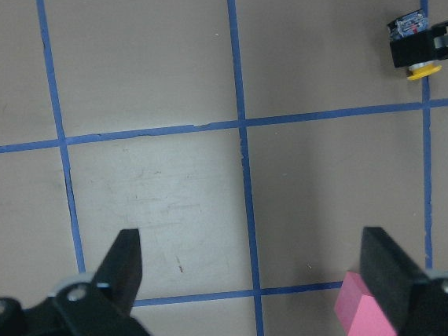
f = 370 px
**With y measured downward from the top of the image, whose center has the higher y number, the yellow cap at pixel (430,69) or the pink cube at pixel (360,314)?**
The pink cube

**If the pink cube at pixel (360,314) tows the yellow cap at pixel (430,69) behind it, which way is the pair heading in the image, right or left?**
Left

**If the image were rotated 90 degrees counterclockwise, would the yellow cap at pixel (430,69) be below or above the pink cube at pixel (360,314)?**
Above

